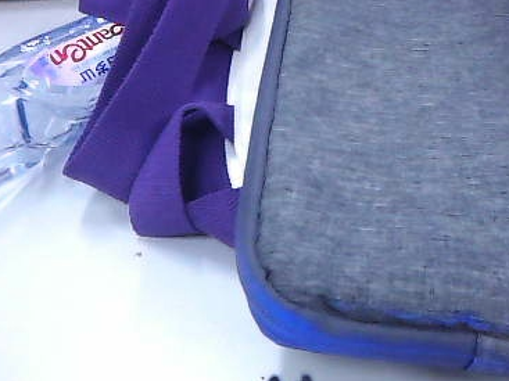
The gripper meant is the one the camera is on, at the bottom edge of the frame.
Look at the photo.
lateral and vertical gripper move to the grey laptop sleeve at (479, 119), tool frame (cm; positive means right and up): [6, -5]
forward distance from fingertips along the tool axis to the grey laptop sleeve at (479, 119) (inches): 6
